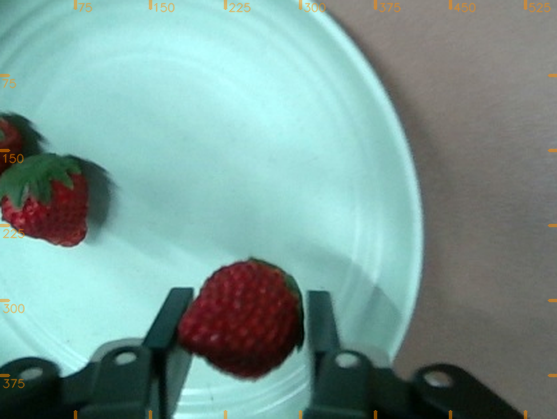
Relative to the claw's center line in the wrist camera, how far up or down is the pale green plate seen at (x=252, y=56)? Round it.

0.09 m up

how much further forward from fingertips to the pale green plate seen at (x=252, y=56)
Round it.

0.02 m

